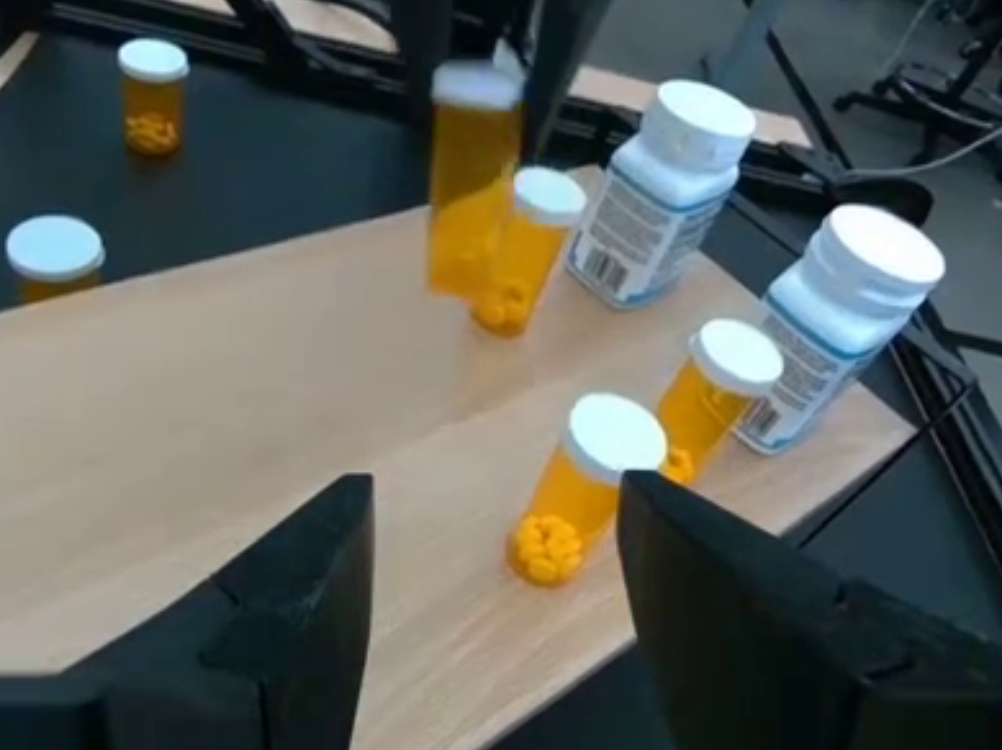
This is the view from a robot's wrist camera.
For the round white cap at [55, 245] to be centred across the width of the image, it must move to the right.
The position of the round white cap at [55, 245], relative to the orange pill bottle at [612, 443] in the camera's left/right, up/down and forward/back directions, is 0.232 meters to the left, 0.079 meters up and 0.209 meters forward.
